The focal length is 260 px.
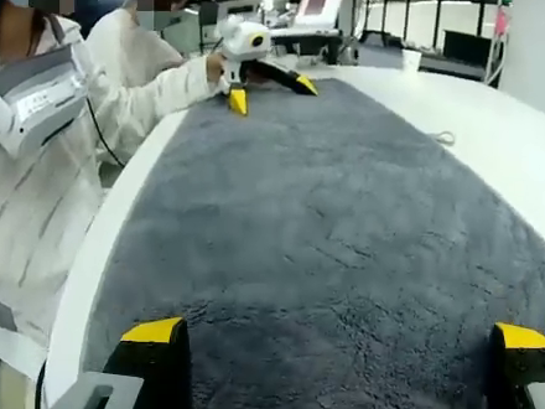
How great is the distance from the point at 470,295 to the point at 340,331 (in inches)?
3.16

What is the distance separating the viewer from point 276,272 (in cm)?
14.9

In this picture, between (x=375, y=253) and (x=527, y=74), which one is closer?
(x=375, y=253)

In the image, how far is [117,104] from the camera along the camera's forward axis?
1.415ft

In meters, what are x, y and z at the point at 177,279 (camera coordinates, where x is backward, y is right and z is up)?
(-0.150, -0.060, -0.045)

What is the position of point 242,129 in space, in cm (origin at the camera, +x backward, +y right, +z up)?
(-33.3, -4.2, 9.7)

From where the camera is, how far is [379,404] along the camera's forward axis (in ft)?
0.265

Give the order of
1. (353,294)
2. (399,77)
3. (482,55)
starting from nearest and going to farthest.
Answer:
(353,294), (399,77), (482,55)

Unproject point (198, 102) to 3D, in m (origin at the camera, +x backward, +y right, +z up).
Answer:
(-0.480, -0.154, 0.198)

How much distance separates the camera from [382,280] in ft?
0.440

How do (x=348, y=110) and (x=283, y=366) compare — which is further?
(x=348, y=110)

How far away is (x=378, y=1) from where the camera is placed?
4.705 m

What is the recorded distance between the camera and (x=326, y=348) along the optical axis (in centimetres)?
10.8

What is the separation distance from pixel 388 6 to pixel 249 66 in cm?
642.1

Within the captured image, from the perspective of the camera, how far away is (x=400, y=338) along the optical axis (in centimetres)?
10.4

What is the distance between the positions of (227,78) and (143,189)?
0.258m

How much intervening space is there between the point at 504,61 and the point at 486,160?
2841mm

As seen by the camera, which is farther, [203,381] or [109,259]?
[109,259]

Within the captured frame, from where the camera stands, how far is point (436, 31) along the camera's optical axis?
321.1cm

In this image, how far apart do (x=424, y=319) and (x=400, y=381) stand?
0.123 ft

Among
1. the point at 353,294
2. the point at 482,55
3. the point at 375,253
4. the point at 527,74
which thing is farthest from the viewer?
the point at 482,55

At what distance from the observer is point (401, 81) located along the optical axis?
61.0 centimetres

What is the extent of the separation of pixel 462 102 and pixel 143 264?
2.213 ft
